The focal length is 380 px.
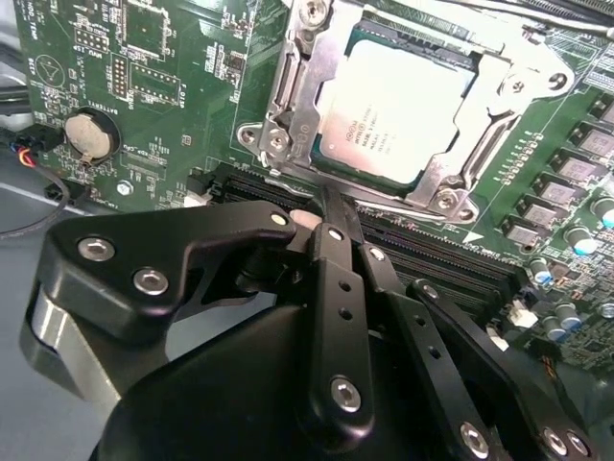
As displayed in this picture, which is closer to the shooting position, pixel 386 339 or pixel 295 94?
pixel 386 339

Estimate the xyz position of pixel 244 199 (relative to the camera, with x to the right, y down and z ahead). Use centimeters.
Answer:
(-2.7, -1.3, 16.7)

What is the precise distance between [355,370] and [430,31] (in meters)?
0.105

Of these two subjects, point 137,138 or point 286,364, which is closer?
point 286,364

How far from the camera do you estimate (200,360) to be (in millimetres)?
65

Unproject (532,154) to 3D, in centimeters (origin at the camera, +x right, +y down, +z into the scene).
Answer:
(8.4, -2.7, 13.9)

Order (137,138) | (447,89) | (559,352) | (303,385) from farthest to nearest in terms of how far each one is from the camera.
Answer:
(559,352) → (137,138) → (447,89) → (303,385)

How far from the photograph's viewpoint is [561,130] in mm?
133

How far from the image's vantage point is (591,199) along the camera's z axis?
14.5cm

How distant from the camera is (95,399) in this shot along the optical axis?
0.064 m

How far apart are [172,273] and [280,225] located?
0.133 feet

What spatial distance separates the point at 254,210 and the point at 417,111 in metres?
0.067

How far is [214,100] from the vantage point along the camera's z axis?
149 mm

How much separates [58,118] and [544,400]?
8.02 inches

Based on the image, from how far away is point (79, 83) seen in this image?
0.154 m

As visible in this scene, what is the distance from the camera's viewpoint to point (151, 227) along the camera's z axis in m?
0.082

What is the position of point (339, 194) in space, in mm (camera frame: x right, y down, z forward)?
(14, -14, 154)

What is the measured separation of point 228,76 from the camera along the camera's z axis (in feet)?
0.467

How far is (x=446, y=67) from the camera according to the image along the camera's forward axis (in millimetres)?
121

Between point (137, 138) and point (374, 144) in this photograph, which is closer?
point (374, 144)

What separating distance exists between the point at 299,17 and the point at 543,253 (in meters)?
0.137

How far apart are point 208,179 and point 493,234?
0.401 feet

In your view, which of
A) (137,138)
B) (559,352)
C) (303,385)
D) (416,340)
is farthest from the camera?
(559,352)
